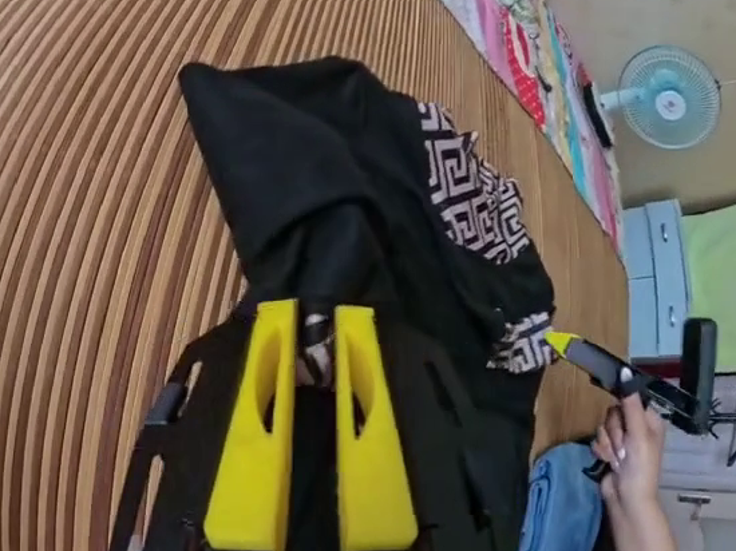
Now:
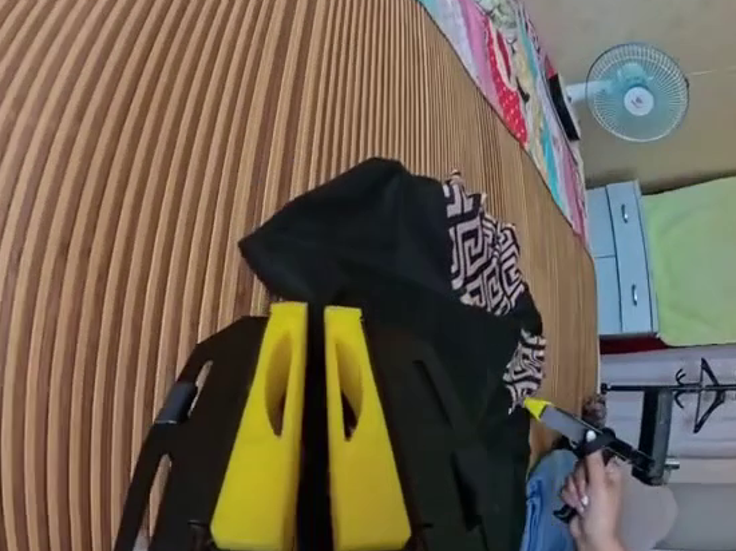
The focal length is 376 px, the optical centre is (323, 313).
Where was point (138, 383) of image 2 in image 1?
[80, 176]
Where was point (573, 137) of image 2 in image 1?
[606, 143]
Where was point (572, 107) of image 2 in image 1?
[605, 114]
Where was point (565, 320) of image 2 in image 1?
[588, 313]
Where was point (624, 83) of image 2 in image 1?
[656, 88]
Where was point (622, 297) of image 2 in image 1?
[660, 318]
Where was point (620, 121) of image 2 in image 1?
[653, 126]
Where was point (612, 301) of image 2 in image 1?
[649, 322]
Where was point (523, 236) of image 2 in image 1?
[535, 204]
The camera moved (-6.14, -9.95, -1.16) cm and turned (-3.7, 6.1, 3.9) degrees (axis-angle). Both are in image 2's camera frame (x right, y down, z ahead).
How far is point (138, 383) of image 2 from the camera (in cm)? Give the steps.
Match in image 1: (80, 176)
Lens distortion: too large to triangulate
Depth by eye ≈ 15.1 cm
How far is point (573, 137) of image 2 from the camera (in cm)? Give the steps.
Match in image 1: (606, 143)
Lens distortion: too large to triangulate
Depth by eye ≈ 114.6 cm
